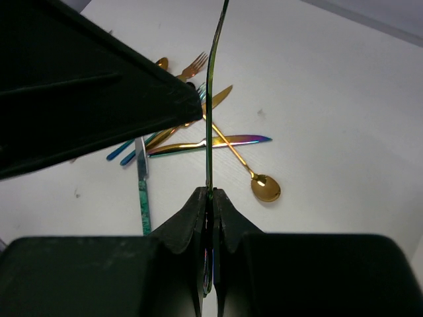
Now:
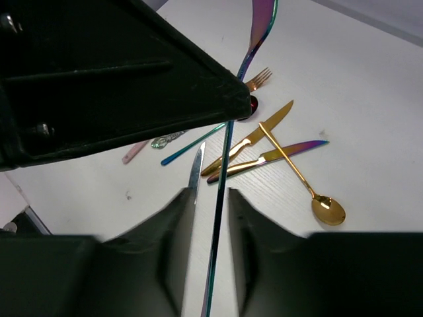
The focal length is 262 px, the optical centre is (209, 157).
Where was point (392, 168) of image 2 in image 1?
[325, 140]
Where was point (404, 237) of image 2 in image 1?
on the gripper
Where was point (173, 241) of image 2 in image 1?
on the gripper
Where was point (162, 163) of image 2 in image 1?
[108, 158]
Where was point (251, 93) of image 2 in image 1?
[190, 79]
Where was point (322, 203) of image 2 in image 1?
[259, 182]
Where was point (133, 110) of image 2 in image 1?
moved
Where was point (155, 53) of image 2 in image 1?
moved
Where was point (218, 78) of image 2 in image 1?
moved
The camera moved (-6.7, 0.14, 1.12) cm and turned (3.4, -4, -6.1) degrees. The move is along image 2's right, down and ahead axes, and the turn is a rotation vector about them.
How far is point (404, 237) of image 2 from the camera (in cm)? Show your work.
Same point in image 1: it moves with the camera, so can't triangulate
Estimated depth ≈ 3.3 cm
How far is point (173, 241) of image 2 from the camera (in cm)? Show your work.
Same point in image 1: it moves with the camera, so can't triangulate
Estimated depth ≈ 8.3 cm
